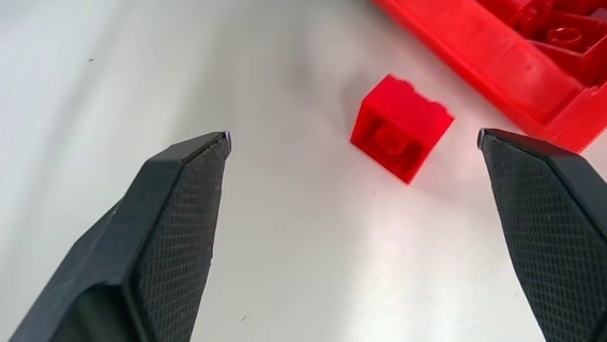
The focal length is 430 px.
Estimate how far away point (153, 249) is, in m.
0.062
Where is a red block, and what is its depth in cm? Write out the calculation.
Position in the image: (400, 125)
Edge pixels: (363, 101), (430, 149)
Span in the image = √((430 − 363)² + (149 − 101)²) = 82 px
True span ≈ 3.1 cm
Depth = focal length × true span ÷ span in the image = 430 × 3.1 ÷ 82 = 16.3 cm
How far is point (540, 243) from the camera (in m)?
0.076
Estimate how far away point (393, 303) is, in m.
0.151
